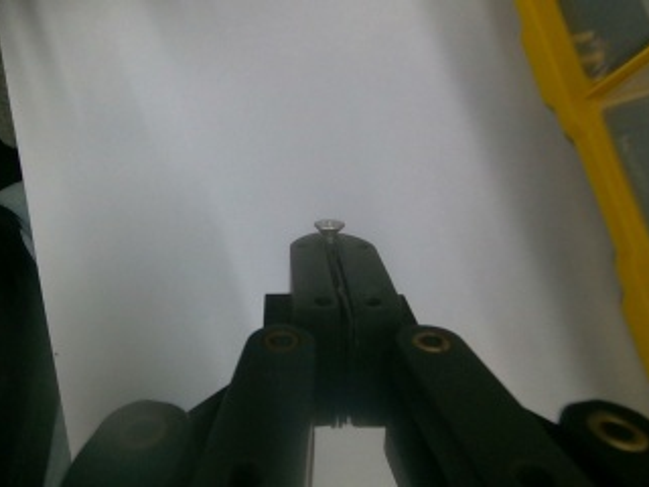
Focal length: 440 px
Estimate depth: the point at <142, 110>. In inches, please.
11.7
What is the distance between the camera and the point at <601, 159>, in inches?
11.2
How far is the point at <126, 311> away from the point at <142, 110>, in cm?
13.8
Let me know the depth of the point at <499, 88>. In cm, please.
31.2
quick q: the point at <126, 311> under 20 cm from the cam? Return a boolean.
false
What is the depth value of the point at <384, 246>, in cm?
29.2
